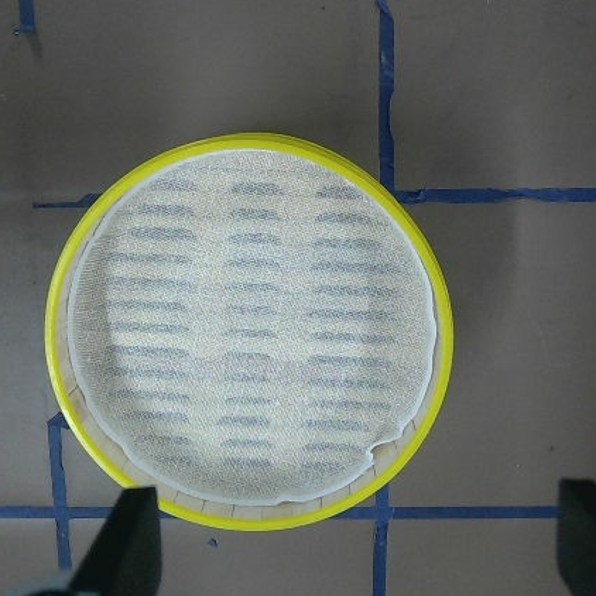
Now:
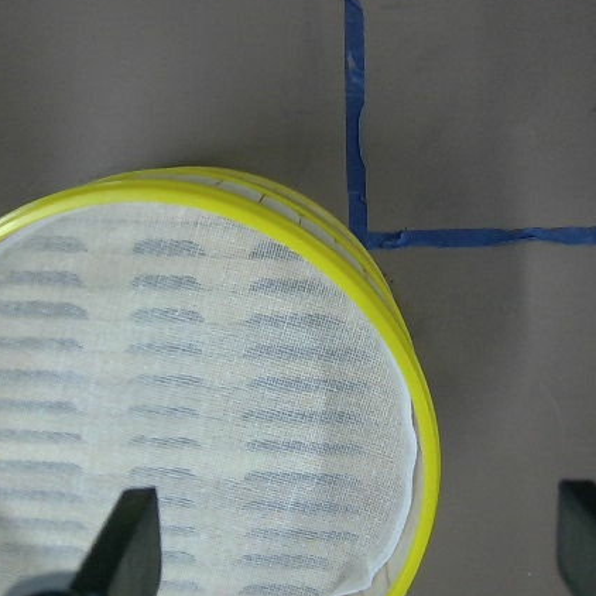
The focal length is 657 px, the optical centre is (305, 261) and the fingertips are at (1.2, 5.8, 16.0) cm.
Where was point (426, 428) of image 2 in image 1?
[444, 320]
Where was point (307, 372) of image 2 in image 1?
[356, 281]
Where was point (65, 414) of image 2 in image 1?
[178, 311]
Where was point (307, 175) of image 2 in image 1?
[348, 145]
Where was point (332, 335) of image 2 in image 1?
[375, 254]
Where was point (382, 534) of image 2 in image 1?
[408, 401]
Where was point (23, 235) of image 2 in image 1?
[153, 177]
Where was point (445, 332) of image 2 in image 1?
[454, 269]
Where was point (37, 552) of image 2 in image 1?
[153, 417]
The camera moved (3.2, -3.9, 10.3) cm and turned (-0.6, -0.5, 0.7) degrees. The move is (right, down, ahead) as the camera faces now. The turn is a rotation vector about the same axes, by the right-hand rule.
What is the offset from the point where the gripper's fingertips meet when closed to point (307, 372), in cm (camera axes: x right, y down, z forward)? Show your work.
In image 1: (356, 281)
Lens distortion: small
Without the rotation = (356, 281) rotated by (0.6, 0.5, -0.7) degrees = (362, 273)
Shift in y = 273 - 372 = -99 px
Pixels from centre = 273 - 261 = 12 px
Depth = (focal length · move down - pixels from centre · move ahead) / shift = (657 · (-3.9) - 12 · 10.3) / (-99) = (-2562.3 - 123.6) / (-99) = -2685.9 / (-99) = 27.1 cm
Right of the camera = (x - centre x) · depth / focal length = (307 - 305) · 27.1 / 657 = 0.1 cm
Down from the camera = (y - centre y) · depth / focal length = (372 - 261) · 27.1 / 657 = 4.6 cm
Offset = (right, down, depth) - fingertips = (0.1, 4.6, 27.1) - (1.2, 5.8, 16.0) = (-1.1, -1.2, 11.1) cm
Would closing now pinch that exact spot? no
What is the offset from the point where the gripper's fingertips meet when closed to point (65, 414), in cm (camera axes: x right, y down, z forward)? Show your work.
In image 1: (178, 311)
Lens distortion: small
Without the rotation = (178, 311) rotated by (0.6, 0.5, -0.7) degrees = (185, 306)
Shift in x = 185 - 65 = 120 px
Pixels from centre = 185 - 305 = -120 px
Depth = (focal length · move right - pixels from centre · move ahead) / shift = (657 · 3.2 - (-120) · 10.3) / 120 = (2102.4 - (-1236)) / 120 = 3338.4 / 120 = 27.8 cm
Right of the camera = (x - centre x) · depth / focal length = (65 - 305) · 27.8 / 657 = -10.2 cm
Down from the camera = (y - centre y) · depth / focal length = (414 - 261) · 27.8 / 657 = 6.5 cm
Offset = (right, down, depth) - fingertips = (-10.2, 6.5, 27.8) - (1.2, 5.8, 16.0) = (-11.4, 0.7, 11.8) cm
Would closing now pinch that exact spot? no
